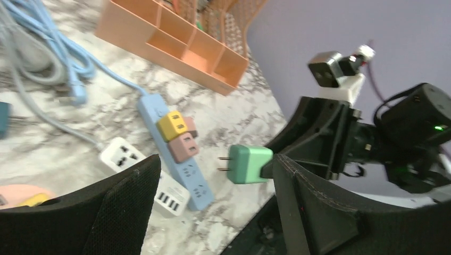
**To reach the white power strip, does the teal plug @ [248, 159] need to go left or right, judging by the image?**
left

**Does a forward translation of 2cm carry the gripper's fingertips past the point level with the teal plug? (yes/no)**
no

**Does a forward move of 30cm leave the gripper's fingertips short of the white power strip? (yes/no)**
no

